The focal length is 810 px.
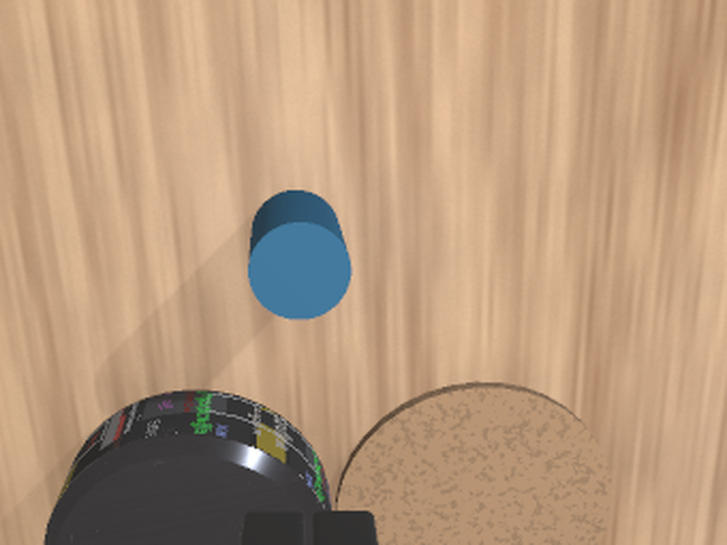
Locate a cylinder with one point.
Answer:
(298,255)

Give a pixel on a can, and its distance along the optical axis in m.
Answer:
(172, 522), 0.220 m

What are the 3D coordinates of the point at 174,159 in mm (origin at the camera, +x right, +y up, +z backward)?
(-53, 32, -223)

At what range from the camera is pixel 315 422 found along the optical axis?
0.835 feet

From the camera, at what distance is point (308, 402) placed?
252 millimetres

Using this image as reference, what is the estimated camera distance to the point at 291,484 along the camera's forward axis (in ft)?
0.73

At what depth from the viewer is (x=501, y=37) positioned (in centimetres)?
22.3

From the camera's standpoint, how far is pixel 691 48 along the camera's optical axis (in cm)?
23.0

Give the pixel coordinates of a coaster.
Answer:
(480, 501)

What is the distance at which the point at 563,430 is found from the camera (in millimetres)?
260

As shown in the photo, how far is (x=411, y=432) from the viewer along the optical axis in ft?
0.84

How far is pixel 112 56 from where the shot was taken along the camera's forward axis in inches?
8.37

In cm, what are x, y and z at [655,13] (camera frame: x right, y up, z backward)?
(7.8, 7.0, -22.6)
